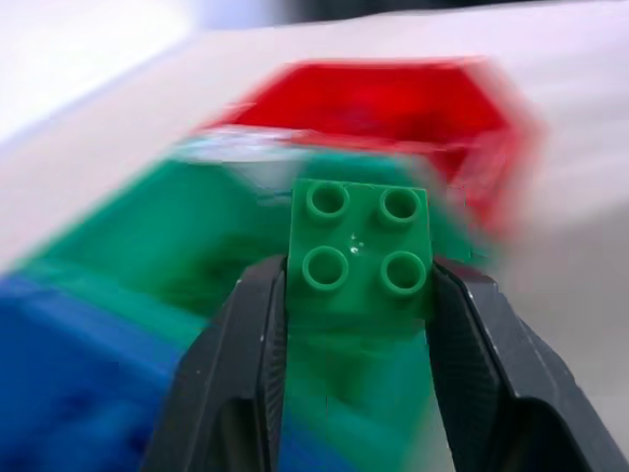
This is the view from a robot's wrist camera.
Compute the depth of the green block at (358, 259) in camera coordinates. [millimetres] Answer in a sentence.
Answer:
The green block at (358, 259) has a depth from the camera of 95 millimetres.
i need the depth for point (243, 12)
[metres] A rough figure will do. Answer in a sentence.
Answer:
Point (243, 12) sits 0.82 metres from the camera.
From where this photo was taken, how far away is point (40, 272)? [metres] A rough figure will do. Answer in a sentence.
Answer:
In camera coordinates, point (40, 272) has a depth of 0.17 metres.
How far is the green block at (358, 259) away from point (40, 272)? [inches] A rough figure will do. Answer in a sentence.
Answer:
The segment joining the green block at (358, 259) and point (40, 272) has a length of 6 inches.
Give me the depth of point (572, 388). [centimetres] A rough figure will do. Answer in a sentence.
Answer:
The depth of point (572, 388) is 6 centimetres.
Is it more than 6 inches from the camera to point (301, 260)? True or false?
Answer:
False.
